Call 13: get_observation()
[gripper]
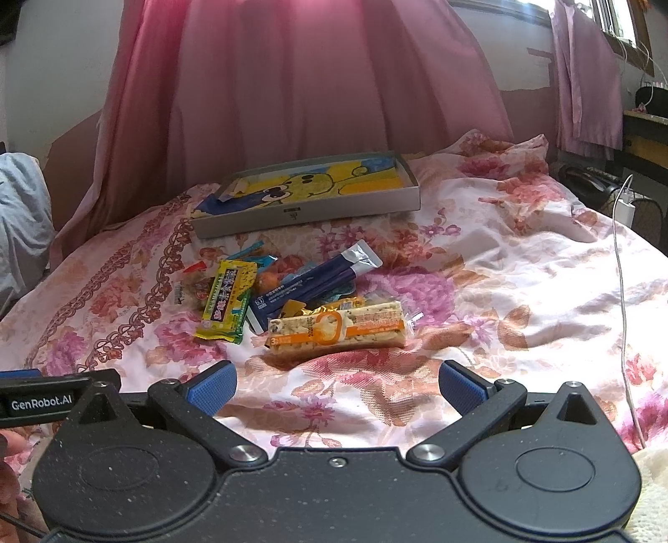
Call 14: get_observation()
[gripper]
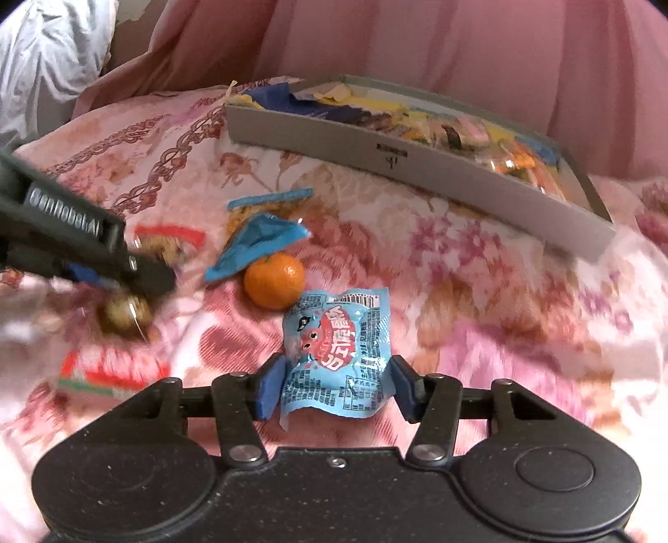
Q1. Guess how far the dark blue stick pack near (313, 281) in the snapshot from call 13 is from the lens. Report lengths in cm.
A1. 37 cm

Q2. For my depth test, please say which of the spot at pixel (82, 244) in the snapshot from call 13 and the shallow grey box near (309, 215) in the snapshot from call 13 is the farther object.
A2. The spot at pixel (82, 244) in the snapshot from call 13

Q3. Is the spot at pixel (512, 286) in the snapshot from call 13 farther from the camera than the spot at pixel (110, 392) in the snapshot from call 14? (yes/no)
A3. Yes

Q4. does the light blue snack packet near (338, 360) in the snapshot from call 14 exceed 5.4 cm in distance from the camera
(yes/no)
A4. Yes

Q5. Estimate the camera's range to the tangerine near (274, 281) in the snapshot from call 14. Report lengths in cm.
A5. 18 cm

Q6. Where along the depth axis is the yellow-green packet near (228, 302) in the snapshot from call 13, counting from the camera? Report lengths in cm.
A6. 34 cm

